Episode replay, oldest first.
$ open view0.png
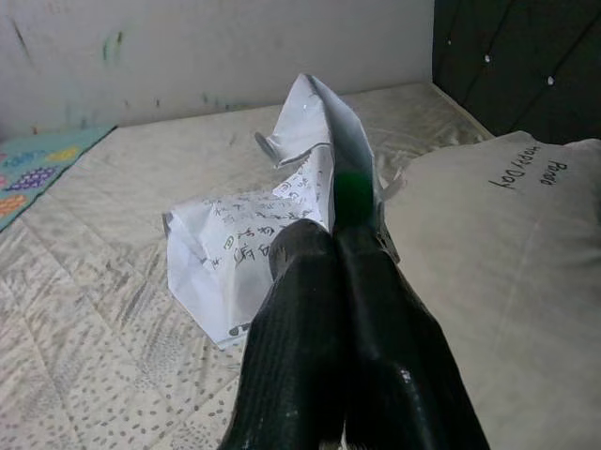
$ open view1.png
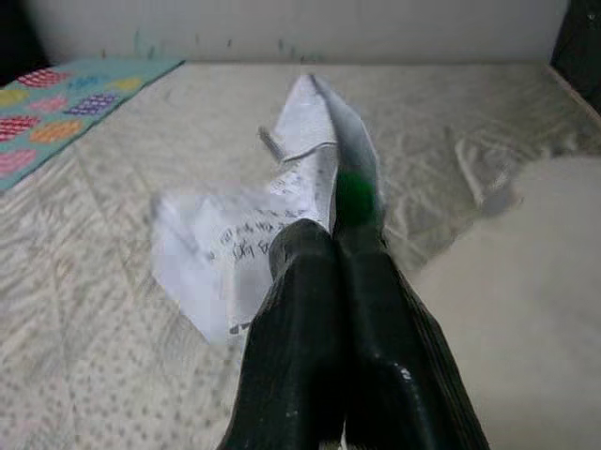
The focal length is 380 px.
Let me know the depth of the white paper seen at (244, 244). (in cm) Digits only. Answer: 11.6
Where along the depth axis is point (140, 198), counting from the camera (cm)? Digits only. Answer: 71.8
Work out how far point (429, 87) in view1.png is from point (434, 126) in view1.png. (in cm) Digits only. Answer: 23.0
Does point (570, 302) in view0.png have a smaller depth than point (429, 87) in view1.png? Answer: Yep.
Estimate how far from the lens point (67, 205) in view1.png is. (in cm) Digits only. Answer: 71.8
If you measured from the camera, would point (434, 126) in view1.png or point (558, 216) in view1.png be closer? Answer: point (558, 216) in view1.png
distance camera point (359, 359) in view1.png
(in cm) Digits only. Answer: 6.0
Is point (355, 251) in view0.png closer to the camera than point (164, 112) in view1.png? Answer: Yep.
